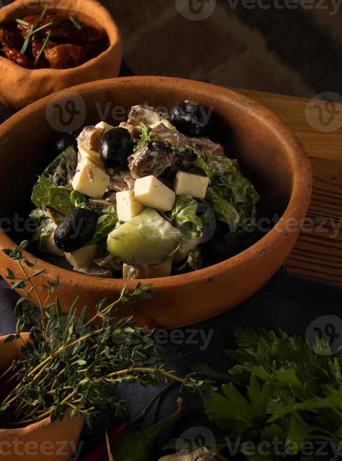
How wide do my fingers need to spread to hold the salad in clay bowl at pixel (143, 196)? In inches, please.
4.3 in

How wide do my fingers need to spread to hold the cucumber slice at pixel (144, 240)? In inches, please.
1.0 in

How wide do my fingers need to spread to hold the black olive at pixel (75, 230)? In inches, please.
0.6 in

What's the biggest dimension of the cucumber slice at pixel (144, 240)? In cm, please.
3.5 cm

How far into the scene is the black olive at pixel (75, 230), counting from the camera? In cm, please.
39.5 cm

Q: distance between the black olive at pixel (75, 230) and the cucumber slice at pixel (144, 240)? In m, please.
0.034 m

